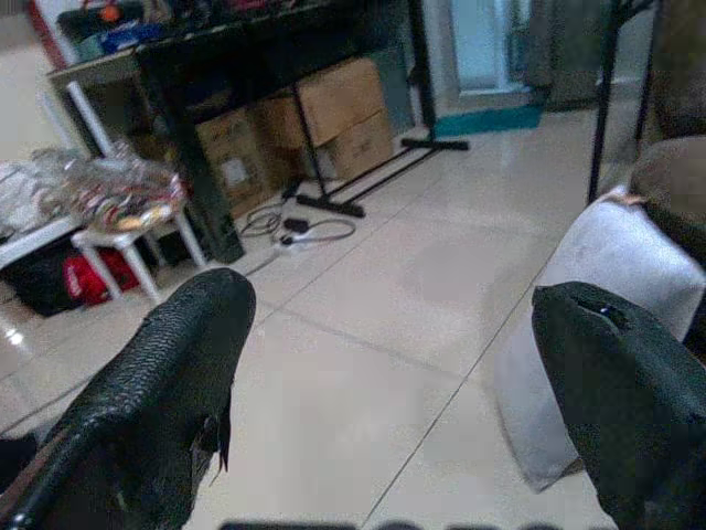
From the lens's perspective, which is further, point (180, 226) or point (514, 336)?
point (180, 226)

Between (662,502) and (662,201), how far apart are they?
66.9 centimetres

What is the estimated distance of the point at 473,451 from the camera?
756 mm

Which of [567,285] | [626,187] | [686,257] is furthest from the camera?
[626,187]

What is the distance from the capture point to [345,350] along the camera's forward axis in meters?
1.011

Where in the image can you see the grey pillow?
(618, 287)

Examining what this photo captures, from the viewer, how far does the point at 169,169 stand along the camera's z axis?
1.329 m

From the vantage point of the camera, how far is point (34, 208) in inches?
55.03

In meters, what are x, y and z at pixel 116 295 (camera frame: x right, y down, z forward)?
(-0.777, 0.101, 1.433)

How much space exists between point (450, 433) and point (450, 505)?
0.127 metres

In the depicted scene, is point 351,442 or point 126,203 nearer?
point 351,442

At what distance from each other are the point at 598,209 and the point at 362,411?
0.542 meters

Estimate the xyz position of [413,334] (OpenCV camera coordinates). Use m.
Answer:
(0.120, 0.157, 1.010)

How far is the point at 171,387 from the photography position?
0.209 ft

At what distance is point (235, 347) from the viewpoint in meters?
0.085

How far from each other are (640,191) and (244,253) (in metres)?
1.170

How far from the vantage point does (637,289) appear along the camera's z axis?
0.526 metres

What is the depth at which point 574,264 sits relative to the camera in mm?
620
